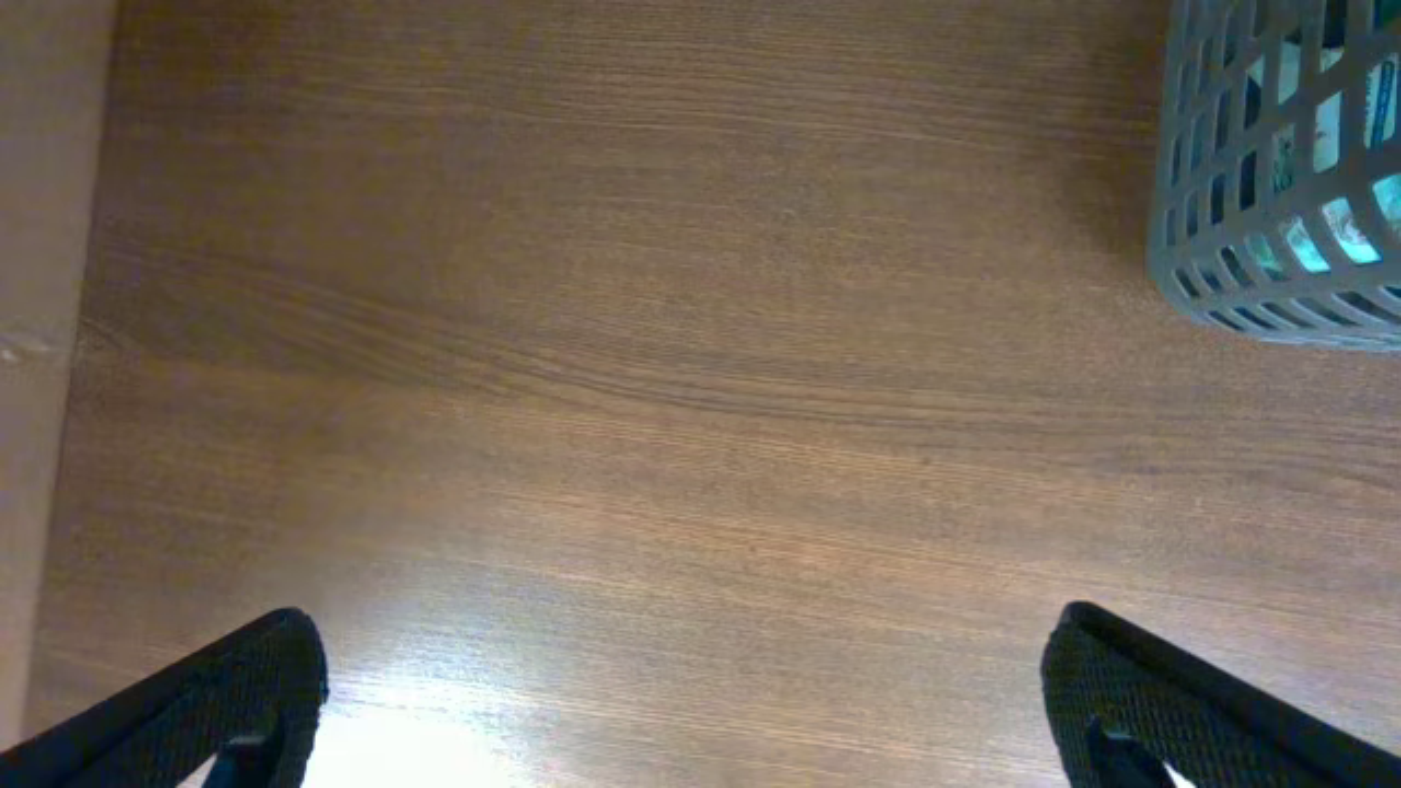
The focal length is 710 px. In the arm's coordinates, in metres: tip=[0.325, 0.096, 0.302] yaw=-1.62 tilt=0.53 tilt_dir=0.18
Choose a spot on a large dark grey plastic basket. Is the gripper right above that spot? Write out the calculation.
Large dark grey plastic basket: at (1261, 274)
Where the gripper would land: (775, 487)
Offset right in the image ≈ 0.189 m
Offset up in the image ≈ 0.091 m
Image right, in the arm's axes = (cos(yaw), sin(yaw)) = (cos(-1.62), sin(-1.62)) = (-0.049, -0.999)
Image up, in the arm's axes = (-sin(yaw), cos(yaw)) = (0.999, -0.049)
Move = offset right × image right + offset up × image up = 0.189 × (-0.049, -0.999) + 0.091 × (0.999, -0.049) = (0.082, -0.193) m
Target = tip + move = (0.325, 0.096) + (0.082, -0.193) = (0.407, -0.097) m
Distance to move = √(0.082² + (-0.193)²) = 0.210 m
Lined up (within 0.02 m)? 0.210 ≥ 0.02, so no
